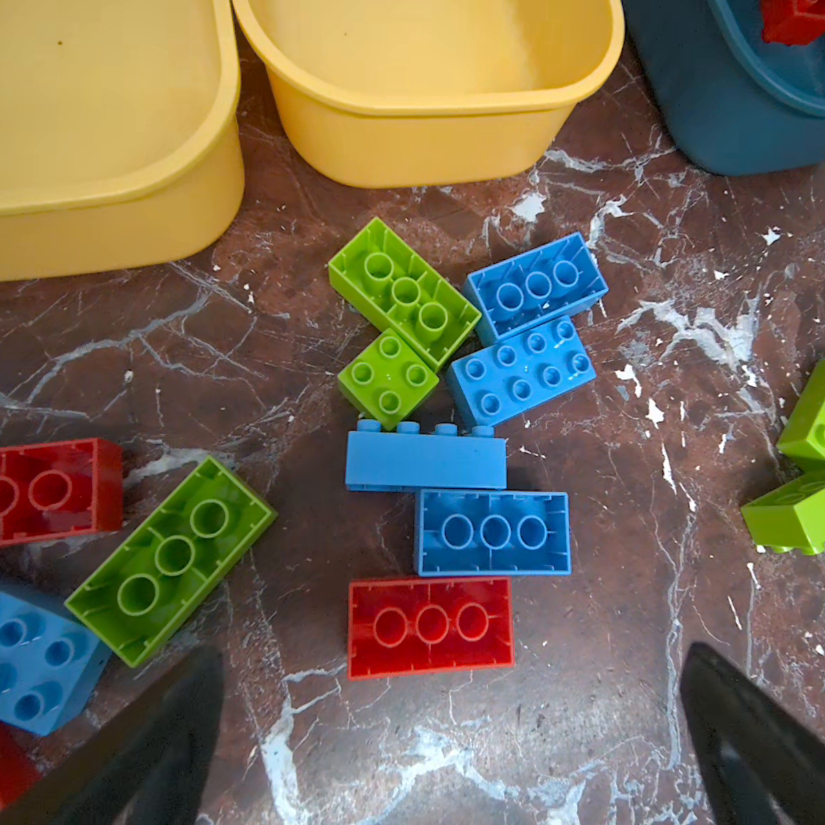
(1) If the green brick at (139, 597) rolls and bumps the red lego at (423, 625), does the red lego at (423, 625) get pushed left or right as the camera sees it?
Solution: Right.
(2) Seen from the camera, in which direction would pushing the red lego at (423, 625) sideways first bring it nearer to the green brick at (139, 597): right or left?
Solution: Left.
